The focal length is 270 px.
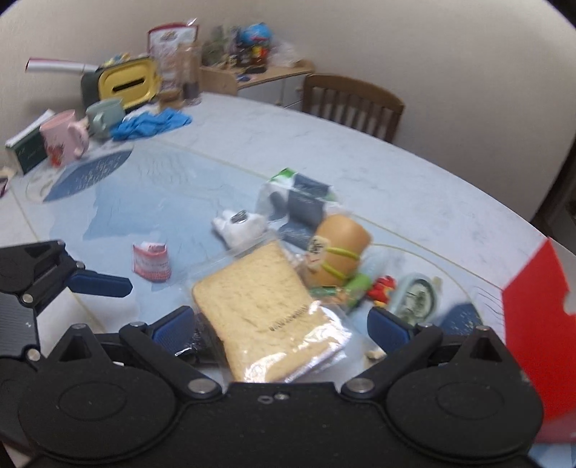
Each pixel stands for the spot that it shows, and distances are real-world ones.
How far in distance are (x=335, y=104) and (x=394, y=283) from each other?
106.7cm

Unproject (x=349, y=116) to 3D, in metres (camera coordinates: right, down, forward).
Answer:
(0.297, -0.584, 1.081)

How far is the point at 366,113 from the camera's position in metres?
1.028

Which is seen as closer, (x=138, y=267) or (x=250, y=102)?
(x=138, y=267)

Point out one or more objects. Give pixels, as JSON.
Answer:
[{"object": "bread", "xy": [259, 306]}, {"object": "black packet", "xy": [200, 340]}]

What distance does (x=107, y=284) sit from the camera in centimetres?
17.1

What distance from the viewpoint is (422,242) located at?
0.319 m

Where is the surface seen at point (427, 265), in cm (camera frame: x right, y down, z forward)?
(17.5, 2.3, 29.2)

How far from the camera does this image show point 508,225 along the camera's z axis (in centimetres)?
38.7

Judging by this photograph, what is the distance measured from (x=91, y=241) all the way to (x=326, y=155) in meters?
0.390

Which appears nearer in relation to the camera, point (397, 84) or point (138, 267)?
point (138, 267)

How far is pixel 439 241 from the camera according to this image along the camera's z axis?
0.326 meters

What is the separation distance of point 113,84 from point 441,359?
74.8 cm

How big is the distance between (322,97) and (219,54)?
0.497 metres

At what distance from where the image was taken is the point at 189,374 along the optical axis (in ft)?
0.195

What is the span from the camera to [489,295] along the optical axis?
266 mm

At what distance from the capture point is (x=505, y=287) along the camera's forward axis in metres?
0.263
